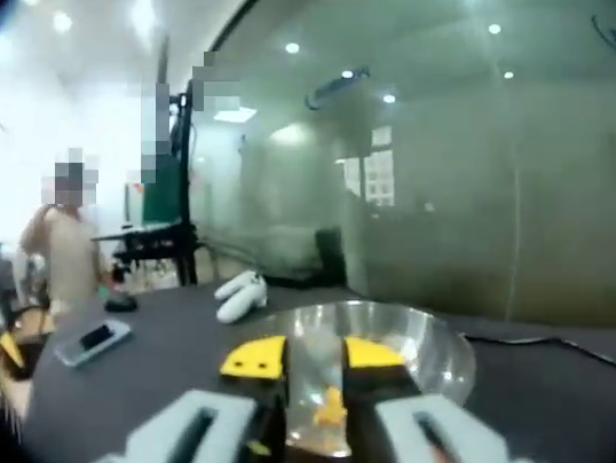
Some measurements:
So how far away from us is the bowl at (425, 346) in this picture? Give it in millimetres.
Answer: 187 mm
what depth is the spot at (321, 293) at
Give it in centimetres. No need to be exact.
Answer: 56 cm
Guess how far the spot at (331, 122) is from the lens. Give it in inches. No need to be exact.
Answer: 24 in
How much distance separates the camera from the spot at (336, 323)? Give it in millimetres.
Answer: 252 mm
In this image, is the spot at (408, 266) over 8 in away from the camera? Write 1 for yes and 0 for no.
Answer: 1
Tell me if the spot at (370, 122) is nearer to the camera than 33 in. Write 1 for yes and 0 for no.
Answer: 1
